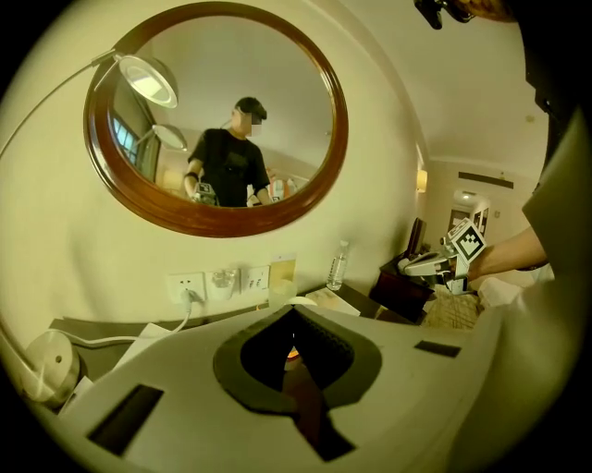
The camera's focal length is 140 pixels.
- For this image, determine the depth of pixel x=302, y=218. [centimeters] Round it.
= 47
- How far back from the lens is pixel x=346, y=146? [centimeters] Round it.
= 49
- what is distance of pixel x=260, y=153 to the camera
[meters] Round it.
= 0.33
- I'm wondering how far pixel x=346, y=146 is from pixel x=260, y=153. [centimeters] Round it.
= 37
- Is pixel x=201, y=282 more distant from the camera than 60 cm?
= nope
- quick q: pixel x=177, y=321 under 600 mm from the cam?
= yep
